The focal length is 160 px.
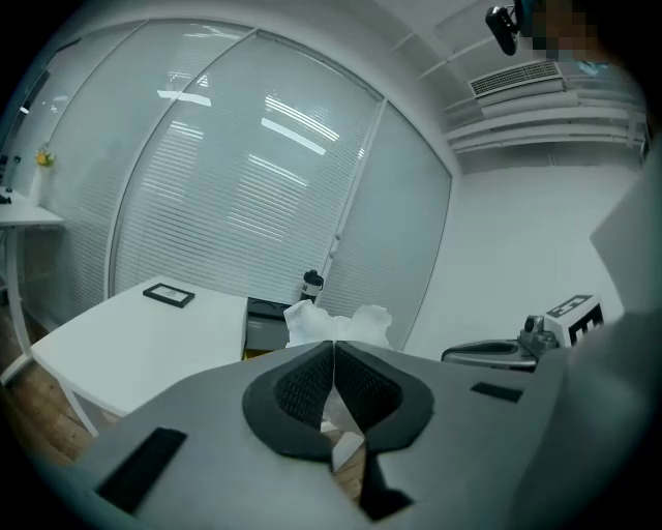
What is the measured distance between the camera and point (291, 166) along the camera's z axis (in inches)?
25.97

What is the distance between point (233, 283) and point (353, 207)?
2.391 feet

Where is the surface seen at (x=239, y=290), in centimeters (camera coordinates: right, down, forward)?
(-42.2, 11.8, 64.5)

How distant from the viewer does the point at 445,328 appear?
109.6cm

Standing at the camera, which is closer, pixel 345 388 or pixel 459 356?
pixel 345 388

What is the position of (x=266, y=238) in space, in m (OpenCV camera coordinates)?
(-0.297, -0.117, 0.669)

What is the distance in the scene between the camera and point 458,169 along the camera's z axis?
4.463 ft

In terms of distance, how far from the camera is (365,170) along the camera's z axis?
0.85 m

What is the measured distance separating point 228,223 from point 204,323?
16.72 inches

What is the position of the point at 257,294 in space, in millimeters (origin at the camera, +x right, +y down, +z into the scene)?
(-353, 141, 686)

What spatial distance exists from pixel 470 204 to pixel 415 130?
0.92 m

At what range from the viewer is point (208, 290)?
560 millimetres

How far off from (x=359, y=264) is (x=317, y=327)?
32.42 inches

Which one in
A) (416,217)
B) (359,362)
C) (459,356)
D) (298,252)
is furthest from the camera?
(416,217)

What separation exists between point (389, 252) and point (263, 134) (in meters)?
0.99

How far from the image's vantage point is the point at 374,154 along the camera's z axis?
86.0cm

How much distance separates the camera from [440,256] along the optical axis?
1.31 m

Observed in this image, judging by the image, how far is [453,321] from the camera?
1063mm

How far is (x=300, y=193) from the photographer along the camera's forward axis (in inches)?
27.73

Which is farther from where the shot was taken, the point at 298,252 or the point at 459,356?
the point at 298,252

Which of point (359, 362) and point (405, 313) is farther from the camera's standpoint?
point (405, 313)

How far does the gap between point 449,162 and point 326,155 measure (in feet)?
4.87

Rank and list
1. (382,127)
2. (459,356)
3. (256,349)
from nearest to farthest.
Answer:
(459,356) → (256,349) → (382,127)
